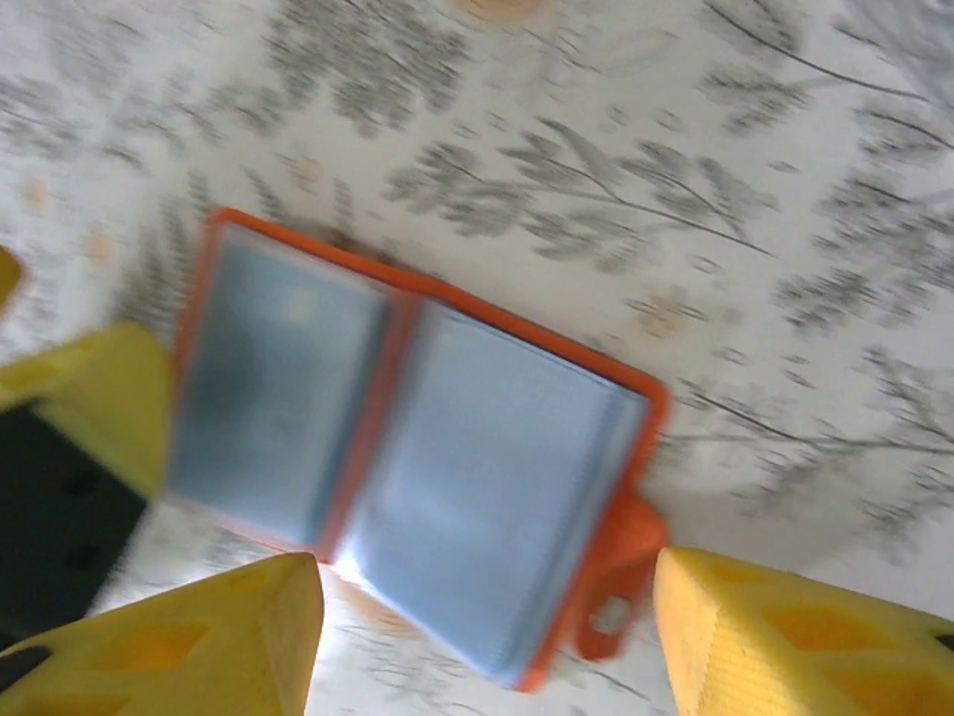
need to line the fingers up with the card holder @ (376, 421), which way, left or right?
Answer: Left.
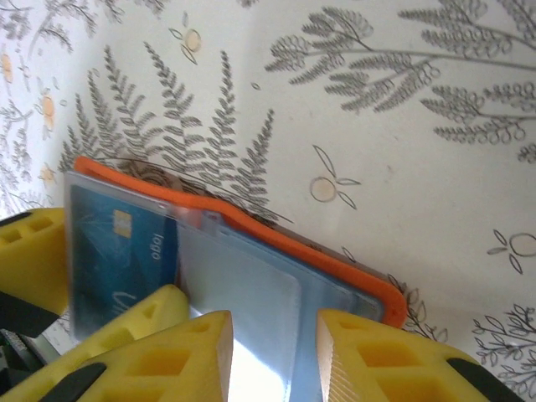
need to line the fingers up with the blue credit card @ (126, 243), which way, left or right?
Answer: Left.
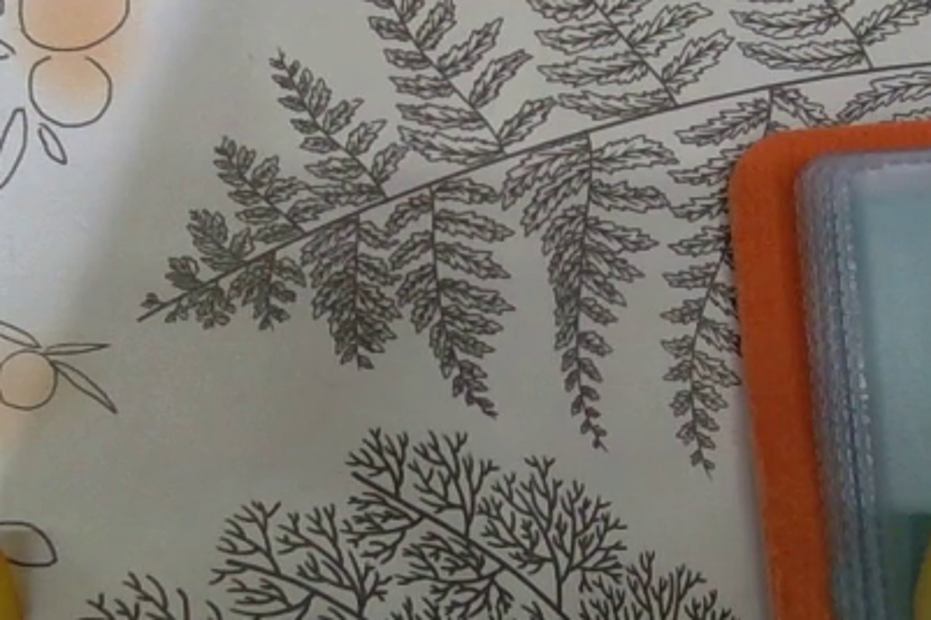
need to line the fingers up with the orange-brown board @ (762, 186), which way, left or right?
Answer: Right.
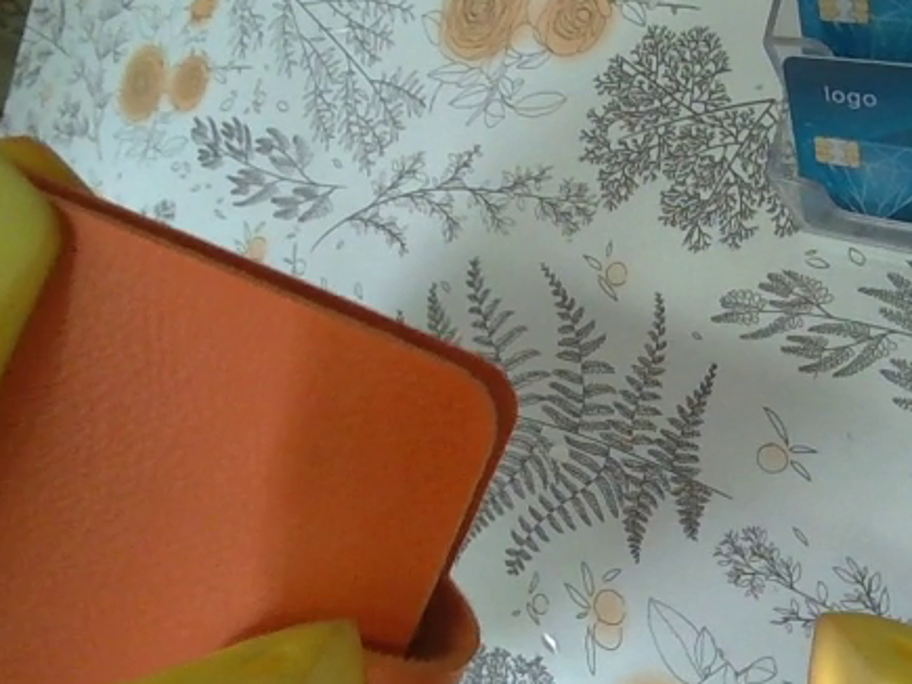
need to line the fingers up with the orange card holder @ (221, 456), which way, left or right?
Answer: Left.
